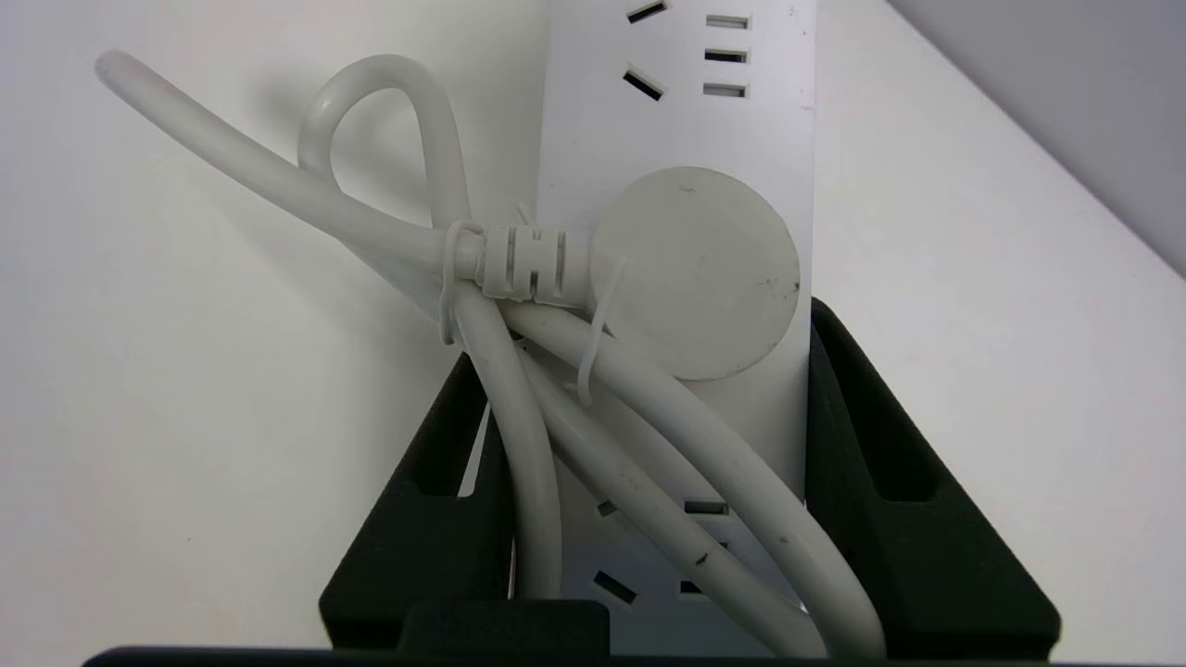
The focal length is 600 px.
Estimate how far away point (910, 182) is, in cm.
19.4
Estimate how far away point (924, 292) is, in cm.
18.7
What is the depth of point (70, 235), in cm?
15.8
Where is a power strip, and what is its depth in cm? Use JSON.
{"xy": [682, 119], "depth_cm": 11.2}
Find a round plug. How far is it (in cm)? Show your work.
Pixel: (696, 272)
Edges: (606, 210), (785, 331)
Size in the image = √((785 − 606)² + (331 − 210)²) = 216 px
True size ≈ 3.5 cm
Depth = focal length × true size / size in the image = 600 × 3.5 / 216 = 9.7 cm
